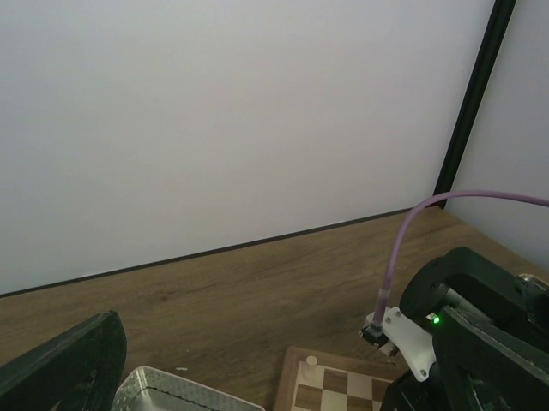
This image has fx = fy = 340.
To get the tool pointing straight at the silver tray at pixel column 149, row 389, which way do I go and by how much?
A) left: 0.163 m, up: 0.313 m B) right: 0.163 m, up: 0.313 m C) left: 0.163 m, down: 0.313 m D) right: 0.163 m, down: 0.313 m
C) left: 0.163 m, down: 0.313 m
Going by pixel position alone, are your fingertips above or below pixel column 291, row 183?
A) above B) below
B) below
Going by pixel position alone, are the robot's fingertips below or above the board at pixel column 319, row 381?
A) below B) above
B) above
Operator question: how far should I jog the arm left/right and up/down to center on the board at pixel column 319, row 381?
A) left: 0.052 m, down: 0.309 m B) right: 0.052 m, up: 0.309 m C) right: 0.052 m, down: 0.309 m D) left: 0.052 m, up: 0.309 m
C) right: 0.052 m, down: 0.309 m
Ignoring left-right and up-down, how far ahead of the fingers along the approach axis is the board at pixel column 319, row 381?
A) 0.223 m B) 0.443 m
A) 0.223 m
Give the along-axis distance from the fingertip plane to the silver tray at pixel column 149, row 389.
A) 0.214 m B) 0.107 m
A) 0.214 m
